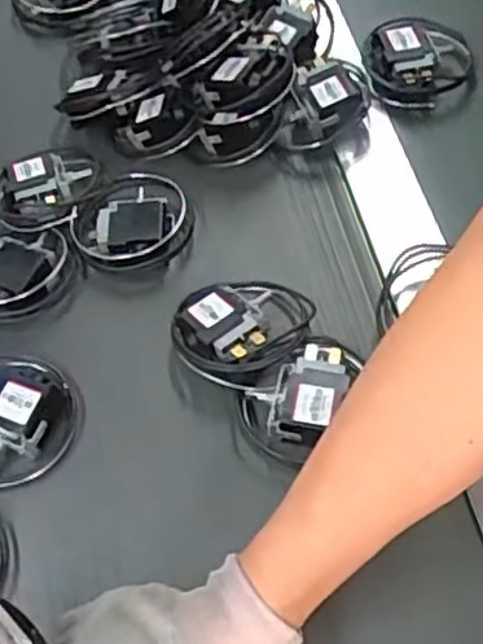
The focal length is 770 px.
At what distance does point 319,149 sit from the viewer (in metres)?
0.570

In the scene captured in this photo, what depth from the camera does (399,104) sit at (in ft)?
1.956

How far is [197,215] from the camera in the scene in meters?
0.541

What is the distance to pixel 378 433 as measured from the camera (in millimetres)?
337

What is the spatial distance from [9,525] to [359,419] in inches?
8.58

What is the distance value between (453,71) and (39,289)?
36.1 cm

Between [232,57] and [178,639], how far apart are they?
0.387 m

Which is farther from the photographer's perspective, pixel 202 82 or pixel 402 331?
pixel 202 82

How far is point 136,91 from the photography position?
1.864ft

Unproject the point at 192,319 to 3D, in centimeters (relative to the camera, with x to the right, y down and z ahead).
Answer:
(-2.9, -0.1, 45.8)

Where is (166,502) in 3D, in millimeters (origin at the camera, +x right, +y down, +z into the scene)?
(-45, 108, 461)

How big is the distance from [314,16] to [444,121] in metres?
0.133

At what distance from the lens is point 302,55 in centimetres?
60.9

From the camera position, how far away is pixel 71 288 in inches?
19.95

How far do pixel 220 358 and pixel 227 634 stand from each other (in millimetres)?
165

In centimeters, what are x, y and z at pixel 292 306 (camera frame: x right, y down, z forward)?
(3.3, -1.0, 50.0)

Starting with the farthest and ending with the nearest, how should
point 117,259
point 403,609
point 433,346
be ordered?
point 117,259, point 403,609, point 433,346

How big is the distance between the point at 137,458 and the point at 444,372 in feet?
0.718

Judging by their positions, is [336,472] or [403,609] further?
[403,609]

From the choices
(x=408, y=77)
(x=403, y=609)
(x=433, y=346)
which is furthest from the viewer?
(x=408, y=77)

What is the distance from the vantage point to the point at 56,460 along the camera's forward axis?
1.502 ft

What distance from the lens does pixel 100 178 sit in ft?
1.840

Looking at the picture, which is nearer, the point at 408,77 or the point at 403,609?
the point at 403,609
